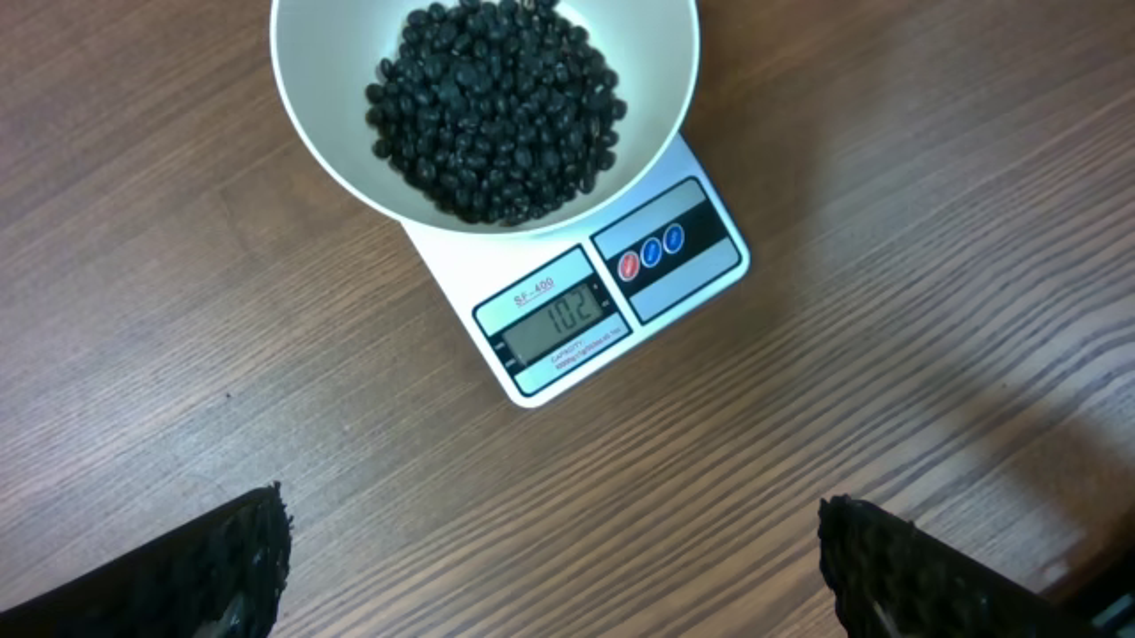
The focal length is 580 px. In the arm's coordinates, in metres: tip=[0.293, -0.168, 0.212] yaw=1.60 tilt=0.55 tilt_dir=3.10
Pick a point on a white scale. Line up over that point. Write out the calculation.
White scale: pixel (564, 298)
Spot straight below the gripper: (548, 418)
Offset right in the picture ≈ 0.008 m
Offset up in the picture ≈ 0.064 m
Picture right, in the arm's axes = (cos(yaw), sin(yaw)) = (cos(1.60), sin(1.60)) = (-0.029, 1.000)
Picture up, in the arm's axes = (-sin(yaw), cos(yaw)) = (-1.000, -0.029)
Move = offset right × picture right + offset up × picture up = 0.008 × (-0.029, 1.000) + 0.064 × (-1.000, -0.029) = (-0.064, 0.006) m
New position = tip + move = (0.293, -0.168) + (-0.064, 0.006) = (0.229, -0.162) m
Length of the move = √((-0.064)² + 0.006²) = 0.064 m
Lined up before the move (within 0.02 m)? 0.064 ≥ 0.02, so no
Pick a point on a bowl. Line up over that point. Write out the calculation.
Bowl: pixel (332, 34)
Spot straight below the gripper: (548, 418)
Offset right in the picture ≈ -0.099 m
Offset up in the picture ≈ 0.172 m
Picture right, in the arm's axes = (cos(yaw), sin(yaw)) = (cos(1.60), sin(1.60)) = (-0.029, 1.000)
Picture up, in the arm's axes = (-sin(yaw), cos(yaw)) = (-1.000, -0.029)
Move = offset right × picture right + offset up × picture up = -0.099 × (-0.029, 1.000) + 0.172 × (-1.000, -0.029) = (-0.169, -0.104) m
New position = tip + move = (0.293, -0.168) + (-0.169, -0.104) = (0.124, -0.272) m
Length of the move = √((-0.169)² + (-0.104)²) = 0.198 m
Lined up before the move (within 0.02 m)? 0.198 ≥ 0.02, so no
